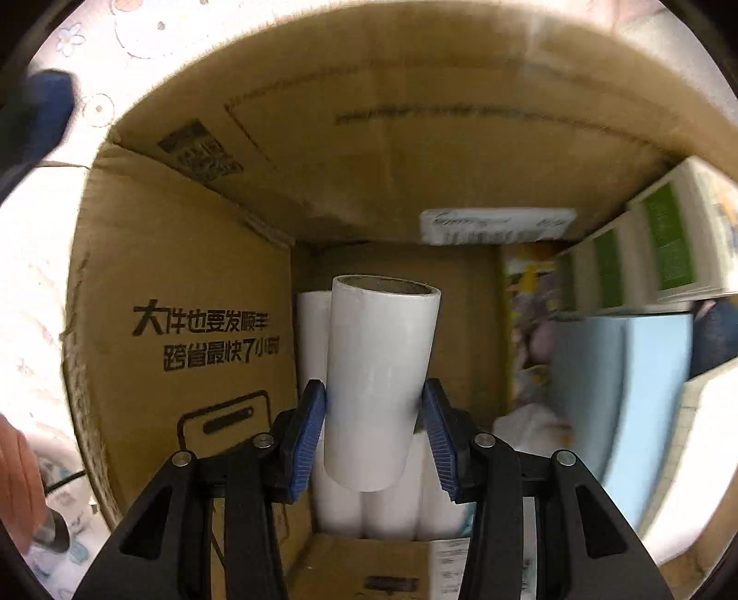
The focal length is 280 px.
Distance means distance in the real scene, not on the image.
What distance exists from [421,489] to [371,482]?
0.108 metres

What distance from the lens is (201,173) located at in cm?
9.8

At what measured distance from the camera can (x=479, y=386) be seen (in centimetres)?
18.8

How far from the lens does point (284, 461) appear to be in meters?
0.071

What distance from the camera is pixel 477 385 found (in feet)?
0.617

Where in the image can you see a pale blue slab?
(622, 392)

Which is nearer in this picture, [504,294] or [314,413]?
[314,413]

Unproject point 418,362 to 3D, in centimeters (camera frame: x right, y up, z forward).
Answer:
(1.8, -2.0, 10.3)

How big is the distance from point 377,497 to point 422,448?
55 mm

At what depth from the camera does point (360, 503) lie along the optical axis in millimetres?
189

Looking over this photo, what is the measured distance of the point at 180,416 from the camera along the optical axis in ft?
0.304

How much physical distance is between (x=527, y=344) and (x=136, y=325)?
0.222 meters

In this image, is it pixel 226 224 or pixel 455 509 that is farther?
pixel 455 509

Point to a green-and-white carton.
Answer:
(664,240)

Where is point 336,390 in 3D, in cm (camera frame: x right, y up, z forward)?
(-1.3, -3.1, 10.5)

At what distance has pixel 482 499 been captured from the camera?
0.054 metres

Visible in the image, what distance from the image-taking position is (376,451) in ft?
0.332

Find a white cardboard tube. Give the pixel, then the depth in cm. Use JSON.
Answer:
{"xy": [378, 392], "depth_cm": 9.9}

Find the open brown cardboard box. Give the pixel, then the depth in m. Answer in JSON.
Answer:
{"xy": [184, 286], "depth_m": 0.103}

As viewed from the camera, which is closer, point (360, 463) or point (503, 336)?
point (360, 463)

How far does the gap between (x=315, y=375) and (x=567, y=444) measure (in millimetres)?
169
